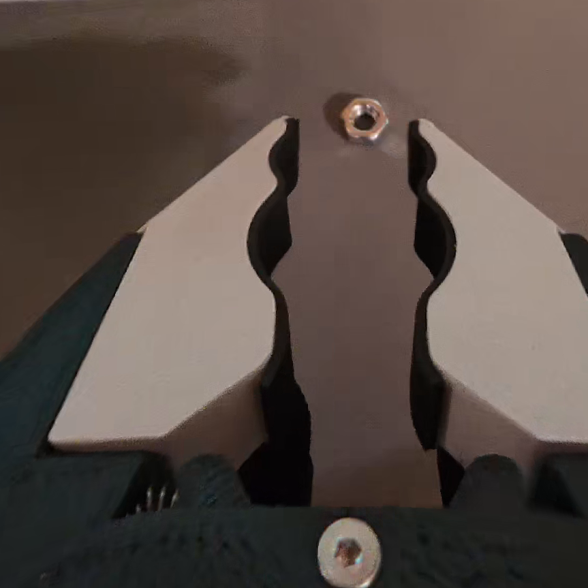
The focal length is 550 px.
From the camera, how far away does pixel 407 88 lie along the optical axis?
208 mm

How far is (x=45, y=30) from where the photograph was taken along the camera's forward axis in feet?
0.756

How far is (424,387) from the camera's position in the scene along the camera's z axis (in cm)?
7.7

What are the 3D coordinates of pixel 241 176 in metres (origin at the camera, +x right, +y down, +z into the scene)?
(-0.010, -0.025, 0.109)

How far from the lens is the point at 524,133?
0.655 feet

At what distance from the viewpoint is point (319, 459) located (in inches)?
7.78

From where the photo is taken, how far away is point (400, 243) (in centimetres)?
20.2

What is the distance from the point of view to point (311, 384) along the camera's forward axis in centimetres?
20.1

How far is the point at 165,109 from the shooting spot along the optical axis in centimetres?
22.0

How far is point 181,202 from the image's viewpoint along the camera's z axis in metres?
0.105
